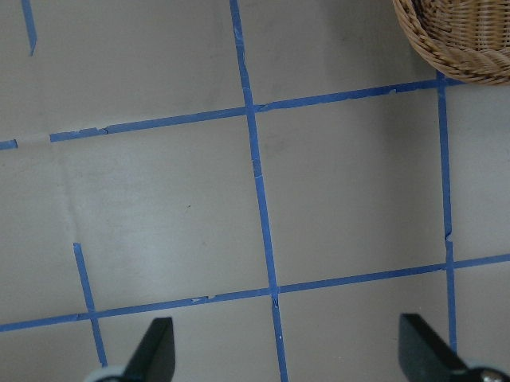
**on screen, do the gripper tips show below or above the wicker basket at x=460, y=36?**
below

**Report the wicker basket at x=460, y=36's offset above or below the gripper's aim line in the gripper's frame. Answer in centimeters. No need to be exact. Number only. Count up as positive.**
21

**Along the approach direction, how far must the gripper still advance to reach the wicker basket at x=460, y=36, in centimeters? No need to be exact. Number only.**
29

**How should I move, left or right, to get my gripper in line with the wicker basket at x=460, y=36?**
right

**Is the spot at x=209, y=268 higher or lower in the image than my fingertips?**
higher

